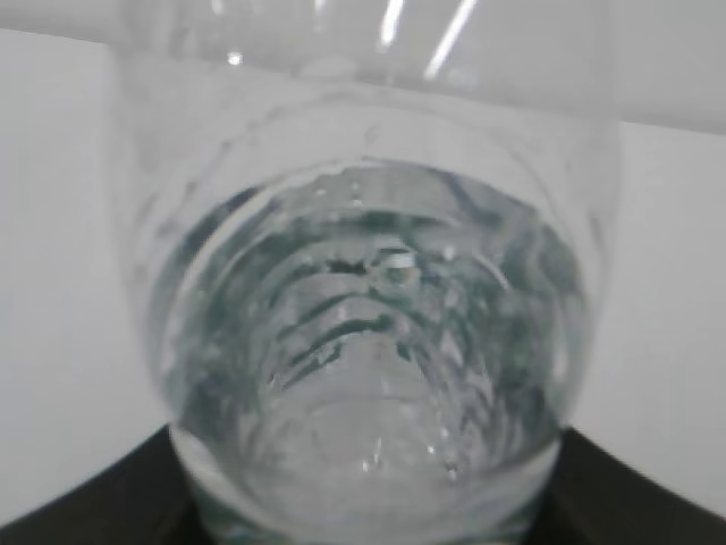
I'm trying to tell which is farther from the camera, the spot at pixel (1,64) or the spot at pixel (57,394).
spot at pixel (1,64)

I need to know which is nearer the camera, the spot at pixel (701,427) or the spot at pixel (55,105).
spot at pixel (701,427)

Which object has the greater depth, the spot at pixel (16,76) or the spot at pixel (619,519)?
spot at pixel (16,76)

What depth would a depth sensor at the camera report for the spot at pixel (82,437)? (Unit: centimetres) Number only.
18

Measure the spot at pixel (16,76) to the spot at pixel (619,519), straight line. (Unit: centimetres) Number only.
45

